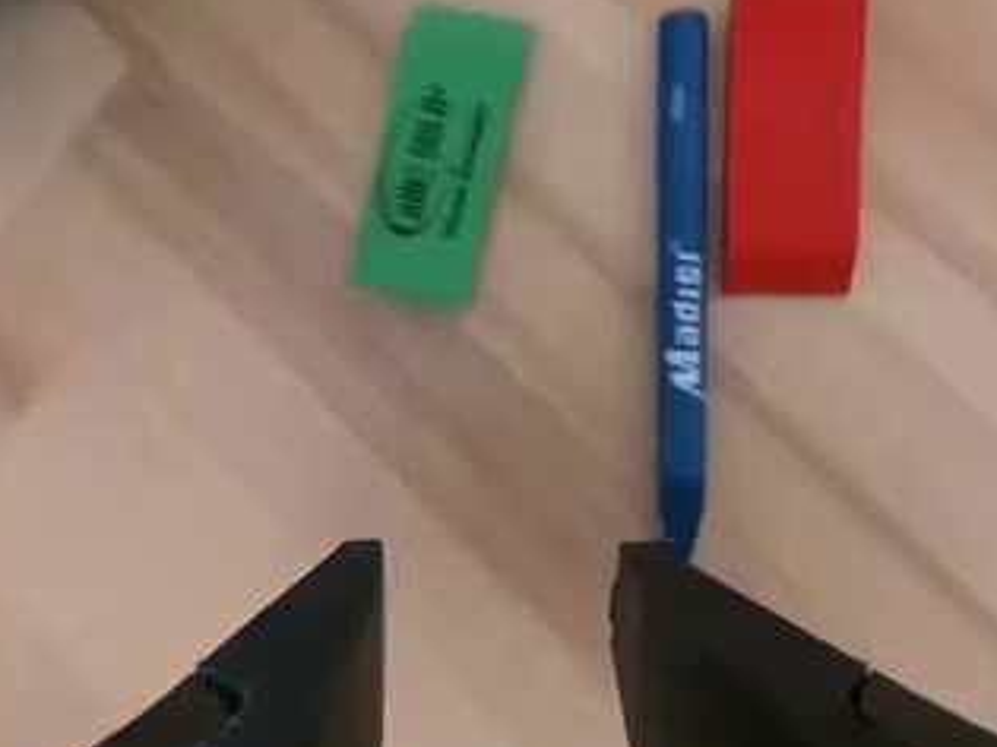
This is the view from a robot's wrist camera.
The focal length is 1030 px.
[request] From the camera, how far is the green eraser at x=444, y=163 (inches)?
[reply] Roughly 6.7in.
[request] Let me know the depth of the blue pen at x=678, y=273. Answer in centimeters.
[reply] Roughly 16.3cm.
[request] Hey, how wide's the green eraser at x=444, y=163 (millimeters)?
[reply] Roughly 21mm.
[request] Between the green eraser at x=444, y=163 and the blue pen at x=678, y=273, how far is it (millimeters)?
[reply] Roughly 42mm.
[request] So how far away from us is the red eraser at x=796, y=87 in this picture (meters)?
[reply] Roughly 0.159m.
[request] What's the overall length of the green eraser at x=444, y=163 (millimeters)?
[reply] Roughly 49mm.
